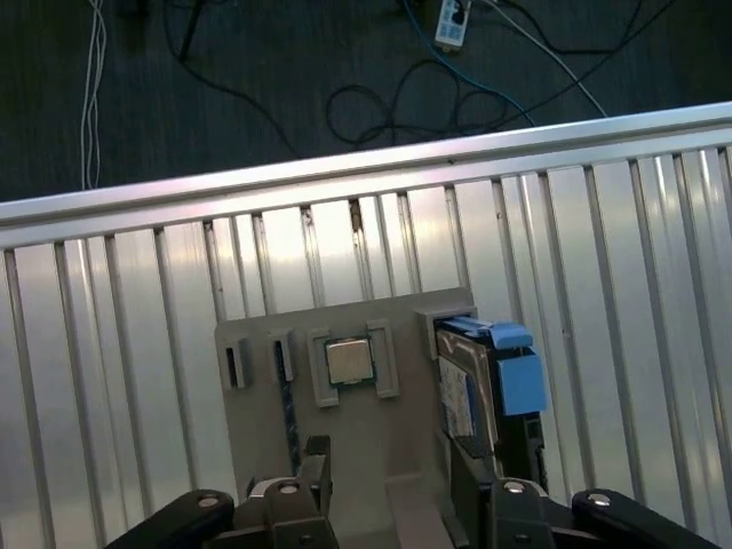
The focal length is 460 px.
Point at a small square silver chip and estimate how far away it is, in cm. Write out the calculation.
Pixel: (349, 355)
Endpoints: (346, 340), (352, 382)
Apparent span = sqrt((352 - 346)^2 + (382 - 340)^2) = 42 px
Physical span: about 3.2 cm
Depth = focal length * physical span / apparent span = 460 * 3.2 / 42 = 35.0 cm
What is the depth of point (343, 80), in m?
1.217
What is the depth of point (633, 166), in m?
0.386
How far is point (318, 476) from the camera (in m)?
0.123
